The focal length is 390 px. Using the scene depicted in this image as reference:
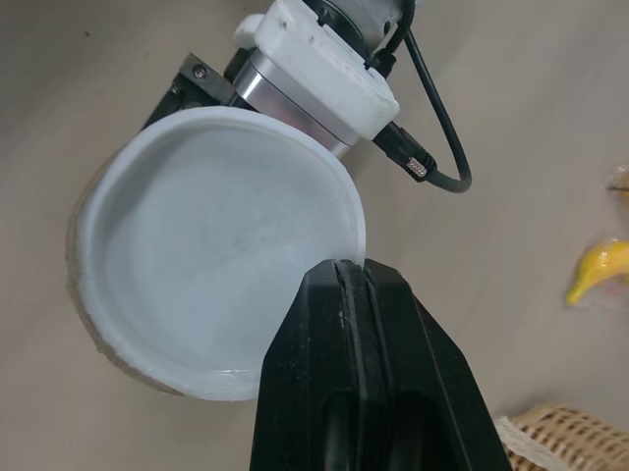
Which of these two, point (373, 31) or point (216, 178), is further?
point (373, 31)

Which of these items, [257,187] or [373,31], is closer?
[257,187]

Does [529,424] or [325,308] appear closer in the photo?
[325,308]

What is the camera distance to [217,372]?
97 mm

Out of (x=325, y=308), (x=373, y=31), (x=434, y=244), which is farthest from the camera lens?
(x=434, y=244)

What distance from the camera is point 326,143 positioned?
0.103m

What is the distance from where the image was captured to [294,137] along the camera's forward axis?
0.096 m

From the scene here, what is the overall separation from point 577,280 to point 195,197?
415mm

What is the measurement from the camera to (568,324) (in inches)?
15.32

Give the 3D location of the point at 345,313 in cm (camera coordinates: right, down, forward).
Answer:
(0.5, 1.4, 6.8)

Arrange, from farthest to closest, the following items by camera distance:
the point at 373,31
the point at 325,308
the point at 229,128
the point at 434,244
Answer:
the point at 434,244, the point at 373,31, the point at 229,128, the point at 325,308

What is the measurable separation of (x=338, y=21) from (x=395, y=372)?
0.504 ft

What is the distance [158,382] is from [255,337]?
0.084 feet

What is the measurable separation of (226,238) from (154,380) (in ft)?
0.124

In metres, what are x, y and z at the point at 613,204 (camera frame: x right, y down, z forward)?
(0.322, -0.034, 0.410)

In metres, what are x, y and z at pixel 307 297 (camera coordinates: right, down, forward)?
(-0.002, 0.011, 0.072)

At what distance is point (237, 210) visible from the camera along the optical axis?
10.0 centimetres

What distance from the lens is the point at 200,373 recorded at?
9.5 cm

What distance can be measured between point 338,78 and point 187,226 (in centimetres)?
5.5

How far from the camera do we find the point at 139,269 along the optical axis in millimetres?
92

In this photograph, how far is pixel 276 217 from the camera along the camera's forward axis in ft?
0.337

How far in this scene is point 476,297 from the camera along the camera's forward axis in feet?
1.057
